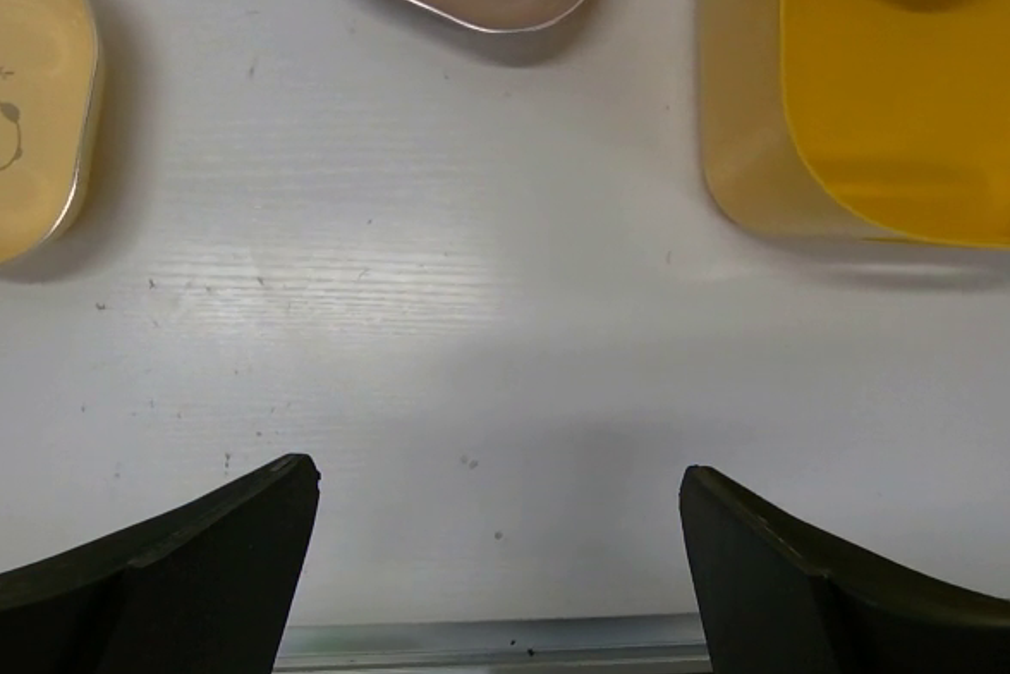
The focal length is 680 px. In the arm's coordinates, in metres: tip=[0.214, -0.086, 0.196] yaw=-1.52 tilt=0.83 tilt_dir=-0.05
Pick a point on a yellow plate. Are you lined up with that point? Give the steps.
Yellow plate: pixel (35, 40)
Where the gripper would land if lowered vertically: (472, 409)
Offset right in the picture: about -0.196 m
Offset up in the picture: about 0.166 m
Picture right, in the arm's axes = (cos(yaw), sin(yaw)) = (cos(-1.52), sin(-1.52)) = (0.051, -0.999)
Picture up, in the arm's axes = (-sin(yaw), cos(yaw)) = (0.999, 0.051)
Move = offset right * picture right + offset up * picture up = -0.196 * (0.051, -0.999) + 0.166 * (0.999, 0.051) = (0.156, 0.204) m
Goal = tip + move = (0.214, -0.086) + (0.156, 0.204) = (0.370, 0.118) m
Distance to move = sqrt(0.156^2 + 0.204^2) = 0.257 m
Lined up (within 0.02 m)? 0.257 >= 0.02, so no
